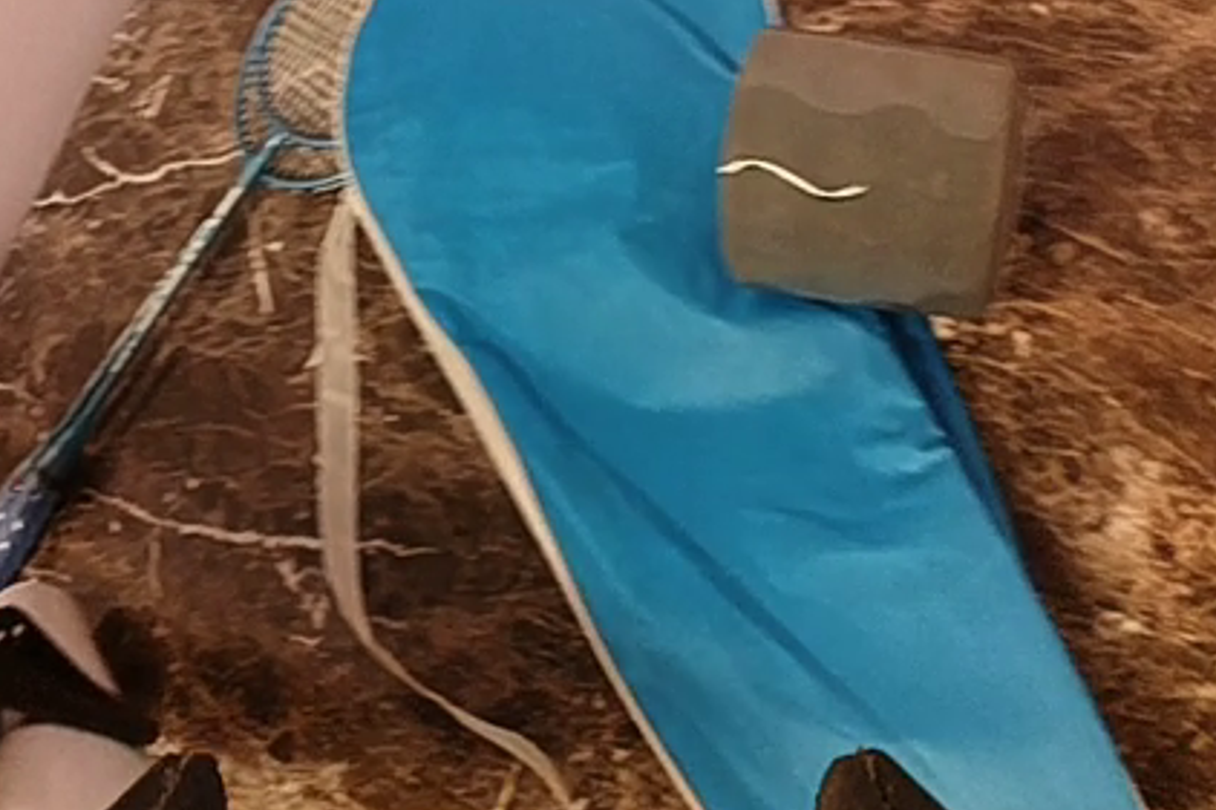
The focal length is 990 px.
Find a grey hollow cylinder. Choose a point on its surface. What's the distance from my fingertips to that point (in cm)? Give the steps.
Where the fingertips would meet: pixel (521, 808), depth ~ 9.4 cm
Grey hollow cylinder: pixel (868, 168), depth ~ 27.4 cm
Forward = object depth - fingertip depth = 27.4 - 9.4 = 18.0 cm
Right of the fingertips ~ 10.2 cm
Down from the fingertips ~ -9.2 cm
Total distance = sqrt(forward**2 + right**2 + down**2) = sqrt(18.0**2 + 10.2**2 + (-9.2)**2) = 22.6 cm
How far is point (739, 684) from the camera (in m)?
0.288
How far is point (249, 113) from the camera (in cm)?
60.2
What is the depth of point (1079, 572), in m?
0.269
